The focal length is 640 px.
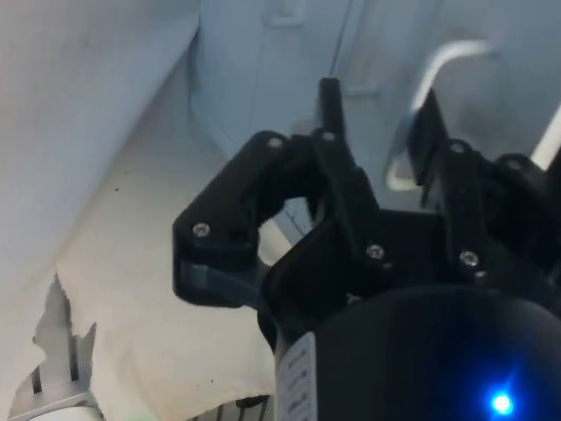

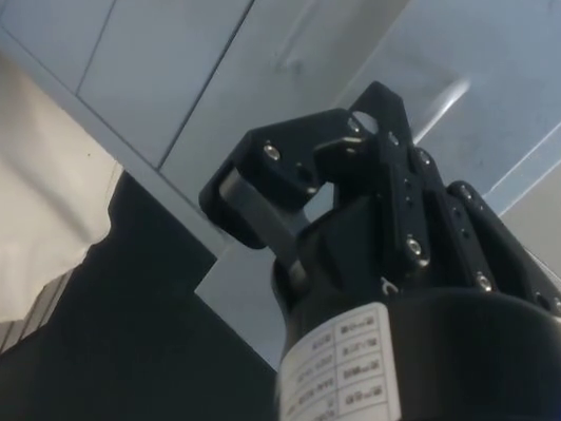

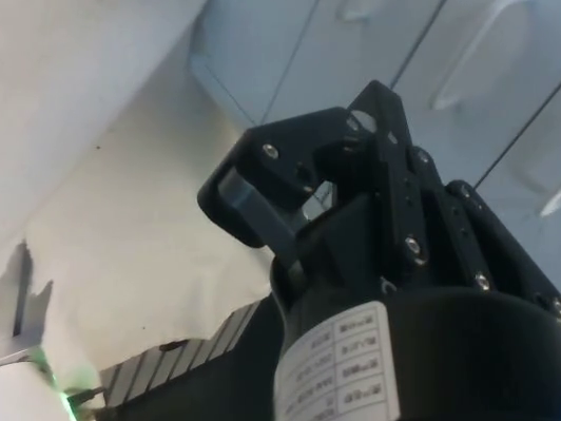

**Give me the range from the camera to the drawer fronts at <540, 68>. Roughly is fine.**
The drawer fronts at <540, 68> appears at a camera distance of 30 centimetres.

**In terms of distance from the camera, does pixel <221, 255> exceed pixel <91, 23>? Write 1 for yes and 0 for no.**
1

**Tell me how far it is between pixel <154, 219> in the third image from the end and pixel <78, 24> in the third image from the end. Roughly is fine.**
Straight-line distance, pixel <154, 219> in the third image from the end to pixel <78, 24> in the third image from the end: 21 centimetres.

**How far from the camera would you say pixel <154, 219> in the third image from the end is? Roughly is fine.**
Pixel <154, 219> in the third image from the end has a depth from the camera of 61 centimetres.

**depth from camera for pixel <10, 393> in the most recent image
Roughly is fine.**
The range from the camera to pixel <10, 393> in the most recent image is 67 centimetres.

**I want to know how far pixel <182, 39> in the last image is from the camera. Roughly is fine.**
Measured from the camera, pixel <182, 39> in the last image is 49 centimetres away.

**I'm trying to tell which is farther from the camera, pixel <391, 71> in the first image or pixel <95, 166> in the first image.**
Between pixel <391, 71> in the first image and pixel <95, 166> in the first image, the object deeper in the scene is pixel <95, 166> in the first image.

